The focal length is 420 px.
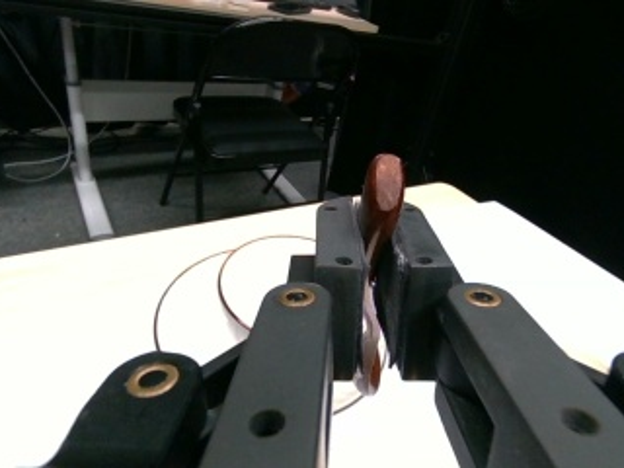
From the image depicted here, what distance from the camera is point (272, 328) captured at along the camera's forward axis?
66mm

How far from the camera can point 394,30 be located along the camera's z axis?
1.33 meters

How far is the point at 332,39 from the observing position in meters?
1.08

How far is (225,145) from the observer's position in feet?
3.84

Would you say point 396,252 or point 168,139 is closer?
point 396,252

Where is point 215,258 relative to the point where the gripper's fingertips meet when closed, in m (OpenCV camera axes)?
(-0.103, 0.015, 0.276)

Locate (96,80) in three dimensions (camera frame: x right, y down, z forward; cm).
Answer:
(-72.3, -51.6, 146.4)

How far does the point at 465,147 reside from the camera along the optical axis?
1384 millimetres

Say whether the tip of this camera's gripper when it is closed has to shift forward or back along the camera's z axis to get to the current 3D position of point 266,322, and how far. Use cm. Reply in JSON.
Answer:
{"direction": "back", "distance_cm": 4.5}

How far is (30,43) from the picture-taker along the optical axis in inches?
60.11

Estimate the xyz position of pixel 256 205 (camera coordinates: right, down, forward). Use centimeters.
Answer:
(-21.6, -11.2, 169.2)

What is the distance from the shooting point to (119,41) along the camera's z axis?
4.754ft

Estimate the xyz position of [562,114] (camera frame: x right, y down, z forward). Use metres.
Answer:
(0.670, -0.321, 1.086)

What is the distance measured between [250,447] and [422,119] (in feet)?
4.89

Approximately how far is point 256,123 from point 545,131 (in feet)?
2.73

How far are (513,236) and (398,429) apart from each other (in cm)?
38.0

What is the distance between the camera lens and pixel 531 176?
1.19 m

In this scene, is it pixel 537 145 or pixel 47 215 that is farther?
pixel 47 215

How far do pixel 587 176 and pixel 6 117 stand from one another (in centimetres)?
196.5

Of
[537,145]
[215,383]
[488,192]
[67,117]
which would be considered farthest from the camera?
[67,117]

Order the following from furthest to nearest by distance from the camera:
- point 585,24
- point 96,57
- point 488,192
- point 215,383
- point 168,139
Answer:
point 168,139, point 96,57, point 488,192, point 585,24, point 215,383

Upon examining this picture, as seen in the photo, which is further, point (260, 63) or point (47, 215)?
point (47, 215)

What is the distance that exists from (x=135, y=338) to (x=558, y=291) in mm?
463

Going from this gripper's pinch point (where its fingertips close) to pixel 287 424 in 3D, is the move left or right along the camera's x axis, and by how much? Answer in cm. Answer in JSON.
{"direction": "left", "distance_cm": 1.9}

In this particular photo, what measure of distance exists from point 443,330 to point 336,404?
231 millimetres

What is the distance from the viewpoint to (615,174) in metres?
0.99

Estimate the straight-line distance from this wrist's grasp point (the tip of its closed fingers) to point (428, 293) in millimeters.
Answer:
32
